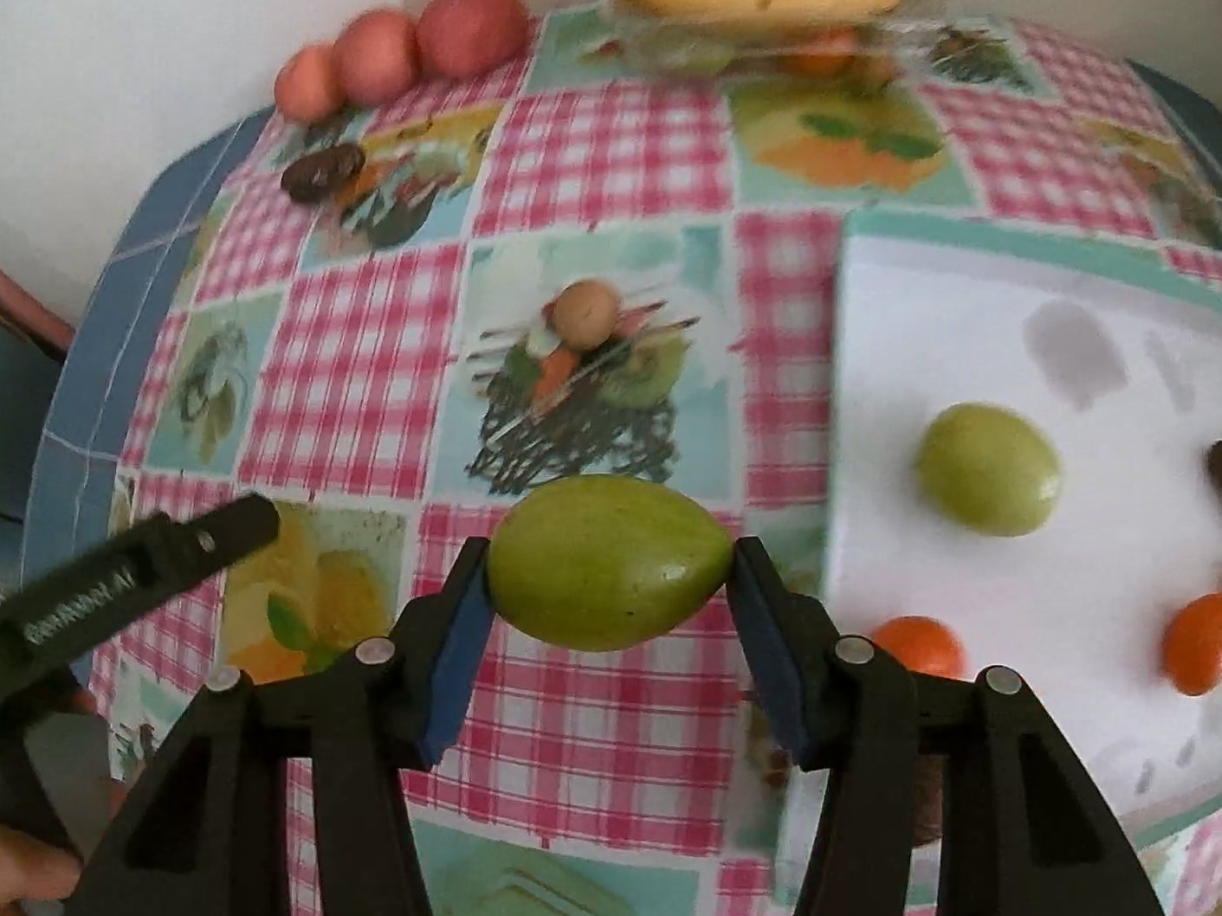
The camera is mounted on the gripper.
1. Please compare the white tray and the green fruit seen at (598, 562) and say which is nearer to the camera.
the green fruit
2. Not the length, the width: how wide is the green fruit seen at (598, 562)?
~5.0 cm
